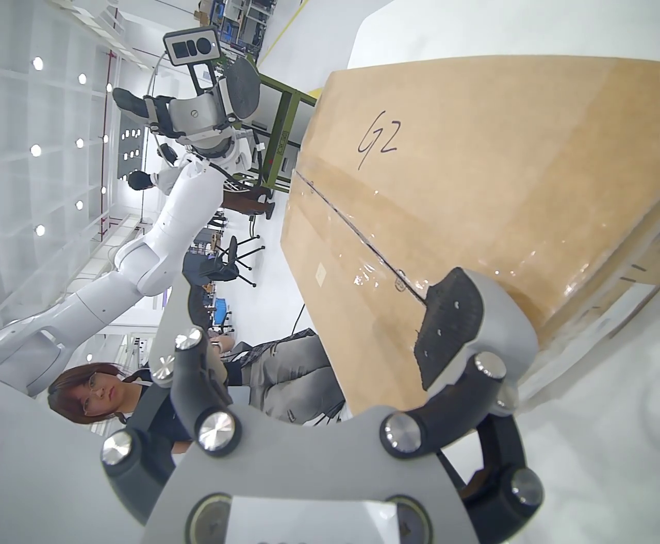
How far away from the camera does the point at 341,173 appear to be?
21.1 cm

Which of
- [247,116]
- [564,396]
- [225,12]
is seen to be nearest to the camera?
[564,396]

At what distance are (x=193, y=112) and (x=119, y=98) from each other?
0.245 ft

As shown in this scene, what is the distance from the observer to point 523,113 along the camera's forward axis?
0.09m

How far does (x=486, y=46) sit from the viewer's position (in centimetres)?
26.1

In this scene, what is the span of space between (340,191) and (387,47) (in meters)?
0.43

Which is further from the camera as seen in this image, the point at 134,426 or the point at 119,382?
the point at 119,382

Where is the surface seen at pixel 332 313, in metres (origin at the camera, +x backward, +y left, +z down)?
(-0.210, -0.010, 0.040)

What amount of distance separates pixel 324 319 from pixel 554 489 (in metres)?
0.25

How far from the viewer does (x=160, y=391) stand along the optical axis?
0.244 feet

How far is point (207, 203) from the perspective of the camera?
0.45 m

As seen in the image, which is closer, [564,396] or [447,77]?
[447,77]

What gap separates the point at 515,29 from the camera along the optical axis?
231 millimetres

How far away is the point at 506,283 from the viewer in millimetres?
88

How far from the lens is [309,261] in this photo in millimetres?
262

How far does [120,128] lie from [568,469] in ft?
24.23

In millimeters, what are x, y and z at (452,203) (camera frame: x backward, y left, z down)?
(-112, -61, -29)

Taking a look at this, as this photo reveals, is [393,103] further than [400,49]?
No

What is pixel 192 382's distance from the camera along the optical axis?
0.222ft

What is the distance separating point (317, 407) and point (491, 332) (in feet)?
3.07

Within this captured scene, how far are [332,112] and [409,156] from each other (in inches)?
5.50

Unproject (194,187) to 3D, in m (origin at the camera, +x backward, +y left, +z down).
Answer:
(-0.426, 0.221, -0.139)

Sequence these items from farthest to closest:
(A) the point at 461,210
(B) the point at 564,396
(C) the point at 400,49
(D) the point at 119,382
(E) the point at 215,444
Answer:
(D) the point at 119,382
(C) the point at 400,49
(B) the point at 564,396
(A) the point at 461,210
(E) the point at 215,444
